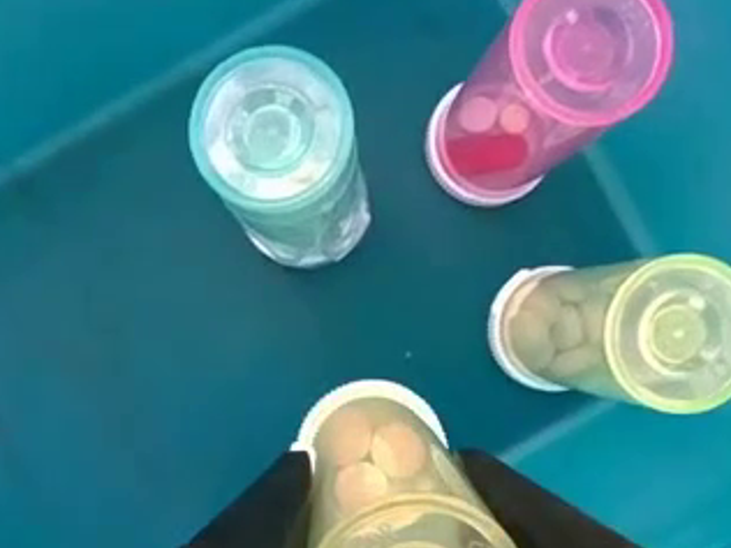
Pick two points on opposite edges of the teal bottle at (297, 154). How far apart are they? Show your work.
True span ~ 2.1 cm
Edges: (200, 172), (357, 143)
Span in pixels = sqrt((357 - 200)**2 + (172 - 143)**2) = 160 px
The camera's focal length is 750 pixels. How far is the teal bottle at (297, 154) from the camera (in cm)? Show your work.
Distance = focal length * true span / span in pixels = 750 * 2.1 / 160 = 9.8 cm
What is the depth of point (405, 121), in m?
0.160
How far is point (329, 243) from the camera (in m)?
0.140
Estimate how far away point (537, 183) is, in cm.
16.1
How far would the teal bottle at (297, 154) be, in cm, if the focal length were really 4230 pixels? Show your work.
Distance = focal length * true span / span in pixels = 4230 * 2.1 / 160 = 55.5 cm
